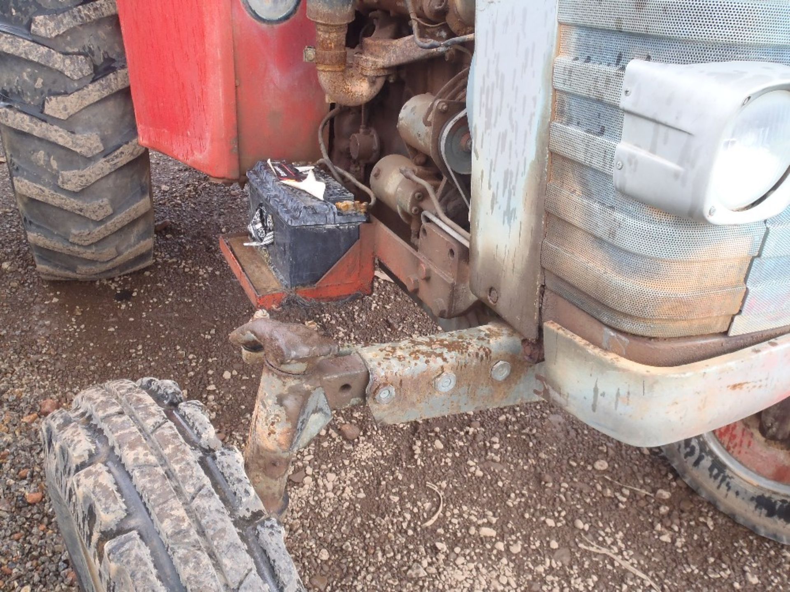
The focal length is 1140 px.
**Question:** Quick one: depth of the spot at pixel (117, 479)? Roughly is fine. Use a full sentence.
**Answer:** The spot at pixel (117, 479) lies at roughly 2.0 metres from the camera.

**Question:** Between the rusty pipe elbow at pixel (341, 68) and the battery at pixel (303, 224), how far is it? Roughly is fine. Use a full sentence.
**Answer:** From the battery at pixel (303, 224) to the rusty pipe elbow at pixel (341, 68) it is 0.4 metres.

**Question:** Does the battery appear closer to the camera than the metal bracket at pixel (370, 380) in this picture? Reply YES or NO.
**Answer:** NO

